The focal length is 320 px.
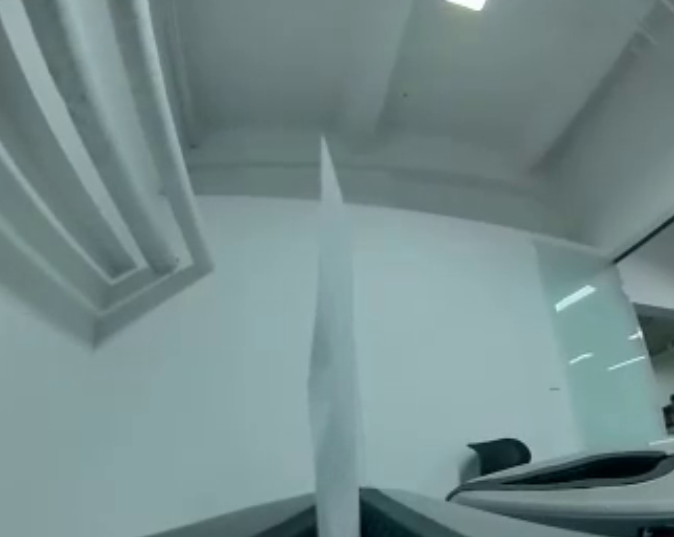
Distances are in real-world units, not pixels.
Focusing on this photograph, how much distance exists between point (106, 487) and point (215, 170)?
6.741 ft

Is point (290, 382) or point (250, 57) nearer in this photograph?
point (290, 382)

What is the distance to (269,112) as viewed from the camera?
2.489m

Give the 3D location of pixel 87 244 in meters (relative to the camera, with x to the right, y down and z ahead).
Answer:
(-1.213, -0.173, 1.364)

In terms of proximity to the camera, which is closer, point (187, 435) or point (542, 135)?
point (187, 435)

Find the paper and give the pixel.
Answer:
[334,420]

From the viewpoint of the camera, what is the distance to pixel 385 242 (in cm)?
188.9

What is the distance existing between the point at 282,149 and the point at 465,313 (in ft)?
5.887

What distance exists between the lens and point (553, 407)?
1.394 metres

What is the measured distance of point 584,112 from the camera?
2.093 m

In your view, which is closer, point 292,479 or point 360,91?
point 292,479

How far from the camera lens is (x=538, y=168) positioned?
269.8 cm

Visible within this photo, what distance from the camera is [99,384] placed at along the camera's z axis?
4.067 feet

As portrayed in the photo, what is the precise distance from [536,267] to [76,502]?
2881mm

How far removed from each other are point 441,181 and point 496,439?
1.902 meters

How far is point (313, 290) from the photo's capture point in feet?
5.392

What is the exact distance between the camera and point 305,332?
150.4 centimetres

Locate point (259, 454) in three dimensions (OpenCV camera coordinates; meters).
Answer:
(-0.336, 0.763, 1.154)
